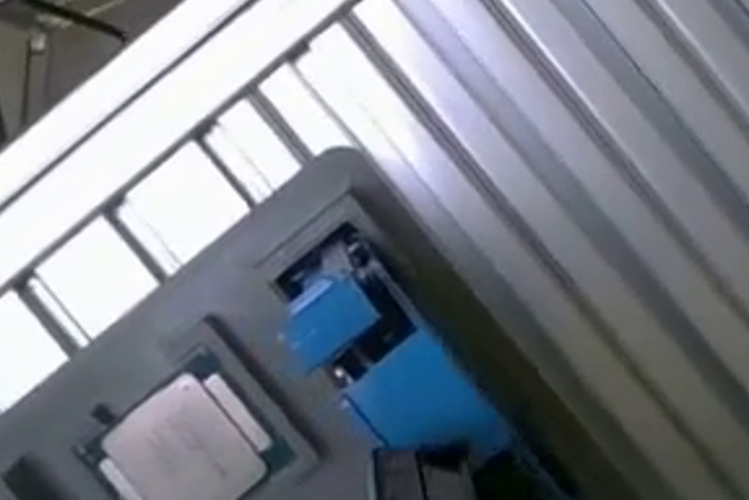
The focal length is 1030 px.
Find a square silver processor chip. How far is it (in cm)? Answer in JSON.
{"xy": [178, 446], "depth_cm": 32.2}
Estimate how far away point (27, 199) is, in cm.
34.1
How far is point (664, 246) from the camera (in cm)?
33.9
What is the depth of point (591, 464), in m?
0.336
